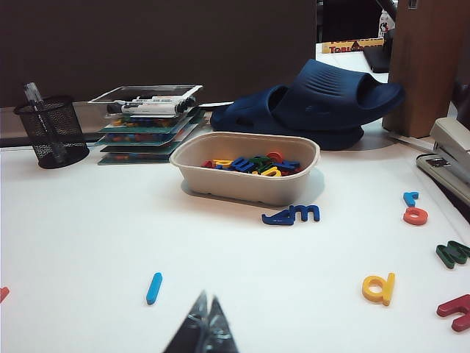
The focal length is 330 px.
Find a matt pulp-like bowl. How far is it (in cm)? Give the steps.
Pixel: (246, 177)
Endpoints: (170, 161), (308, 173)
Size in the image = sqrt((308 - 170)**2 + (173 - 161)**2) = 139 px
True size ~ 17.3 cm
Distance = focal length * true size / size in the image = 330 * 17.3 / 139 = 41.1 cm
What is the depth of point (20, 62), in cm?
69.7
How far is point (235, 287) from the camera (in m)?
0.298
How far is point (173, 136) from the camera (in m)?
0.553
